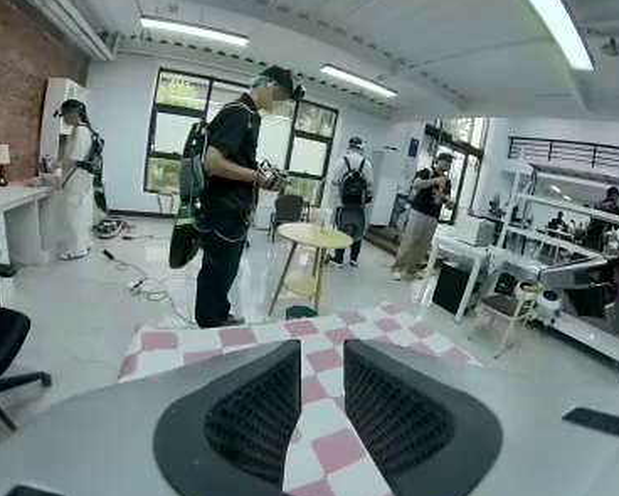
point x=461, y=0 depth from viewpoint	152 cm
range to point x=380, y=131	596 cm
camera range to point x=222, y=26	285 cm
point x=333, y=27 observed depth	257 cm
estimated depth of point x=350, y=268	393 cm
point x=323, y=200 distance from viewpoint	630 cm
